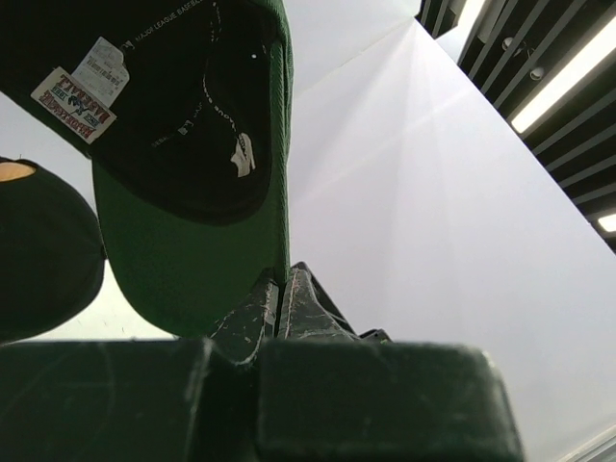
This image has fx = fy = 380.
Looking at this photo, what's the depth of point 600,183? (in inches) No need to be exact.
134 inches
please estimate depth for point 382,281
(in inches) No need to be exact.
35 inches
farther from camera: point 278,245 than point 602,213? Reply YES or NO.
NO
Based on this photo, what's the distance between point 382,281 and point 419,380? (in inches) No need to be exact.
35 inches
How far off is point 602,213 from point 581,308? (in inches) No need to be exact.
142 inches
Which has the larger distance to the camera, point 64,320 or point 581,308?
point 581,308
